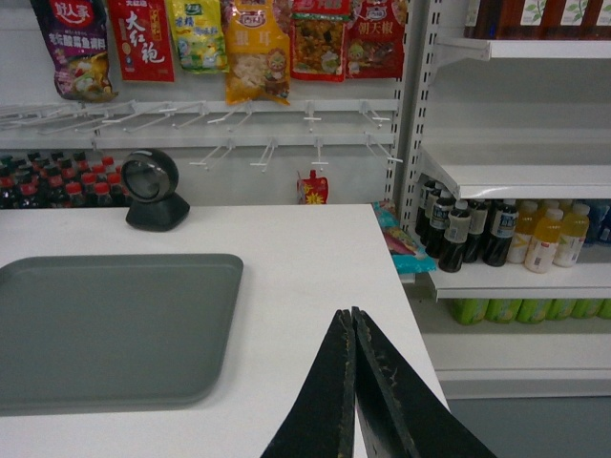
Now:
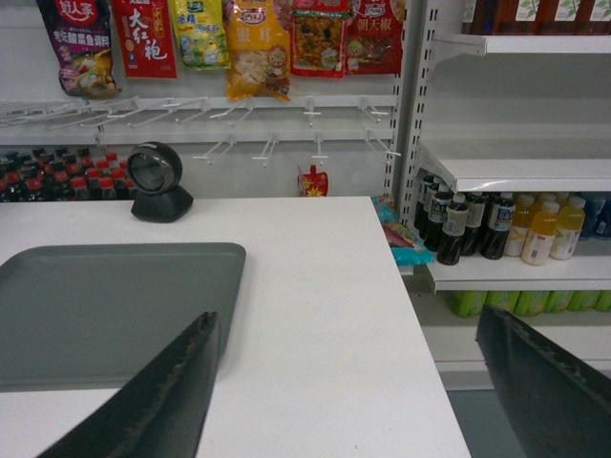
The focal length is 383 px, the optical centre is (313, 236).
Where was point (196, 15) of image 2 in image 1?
[194, 18]
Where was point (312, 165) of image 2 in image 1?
[312, 170]
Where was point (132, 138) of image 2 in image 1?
[128, 143]
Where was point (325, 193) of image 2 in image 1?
[324, 198]
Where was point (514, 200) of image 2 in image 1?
[517, 207]
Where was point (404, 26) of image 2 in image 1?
[406, 29]
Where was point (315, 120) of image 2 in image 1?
[315, 125]
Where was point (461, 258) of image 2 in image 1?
[463, 265]
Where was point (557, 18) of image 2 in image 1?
[562, 22]
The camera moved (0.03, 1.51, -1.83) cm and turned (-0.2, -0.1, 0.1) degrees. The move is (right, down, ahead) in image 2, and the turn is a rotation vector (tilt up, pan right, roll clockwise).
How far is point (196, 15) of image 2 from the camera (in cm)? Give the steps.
In image 1: (194, 18)
Lens distortion: small
Without the rotation = (194, 18) rotated by (0.2, 0.1, -0.1) degrees = (194, 17)
Shift in x = 194 − 196 = -2 px, too small to triangulate
Depth ≈ 94.2 cm
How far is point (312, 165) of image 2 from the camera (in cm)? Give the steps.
In image 1: (312, 170)
Lens distortion: small
Without the rotation = (312, 170) rotated by (0.2, 0.1, -0.1) degrees = (313, 169)
Shift in y = 169 − 165 = 4 px, too small to triangulate
Depth ≈ 115.9 cm
